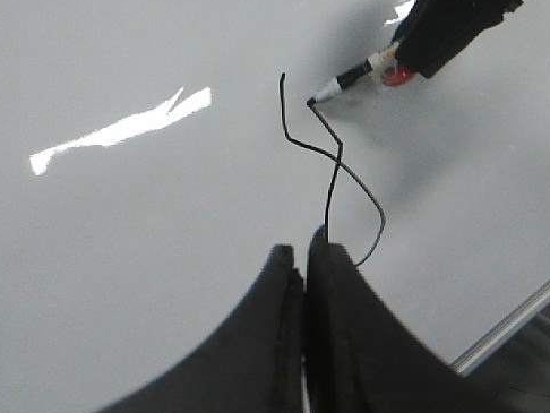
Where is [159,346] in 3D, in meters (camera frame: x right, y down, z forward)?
(-0.075, 0.091, 0.381)

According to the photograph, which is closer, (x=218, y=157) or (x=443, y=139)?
(x=218, y=157)

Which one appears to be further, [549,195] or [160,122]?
[549,195]

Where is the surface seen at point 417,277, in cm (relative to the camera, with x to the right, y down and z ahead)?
(11.7, 5.9, 45.8)

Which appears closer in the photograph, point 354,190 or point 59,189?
point 59,189

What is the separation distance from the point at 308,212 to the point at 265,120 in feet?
0.253

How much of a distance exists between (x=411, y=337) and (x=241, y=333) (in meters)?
0.026

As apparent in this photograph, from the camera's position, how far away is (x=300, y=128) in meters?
0.422

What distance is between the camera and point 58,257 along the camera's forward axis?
35.7cm

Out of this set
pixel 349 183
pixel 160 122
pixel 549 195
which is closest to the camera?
pixel 160 122

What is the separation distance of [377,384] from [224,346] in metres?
0.023

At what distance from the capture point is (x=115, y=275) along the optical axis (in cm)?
37.0

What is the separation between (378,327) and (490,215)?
0.433 m

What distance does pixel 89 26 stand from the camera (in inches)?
14.29

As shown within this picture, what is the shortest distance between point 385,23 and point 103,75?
0.750 ft

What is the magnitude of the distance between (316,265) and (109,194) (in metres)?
0.278

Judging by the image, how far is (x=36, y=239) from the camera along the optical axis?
35.2 cm

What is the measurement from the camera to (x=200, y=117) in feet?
1.289

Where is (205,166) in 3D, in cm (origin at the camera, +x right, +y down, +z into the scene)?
(-4.9, -2.8, 39.5)

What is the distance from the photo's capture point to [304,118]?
42.3 cm

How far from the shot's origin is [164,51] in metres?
0.382

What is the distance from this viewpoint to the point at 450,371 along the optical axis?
7.4 cm

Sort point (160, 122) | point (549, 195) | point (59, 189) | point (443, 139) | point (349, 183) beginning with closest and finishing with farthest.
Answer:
point (59, 189), point (160, 122), point (349, 183), point (443, 139), point (549, 195)
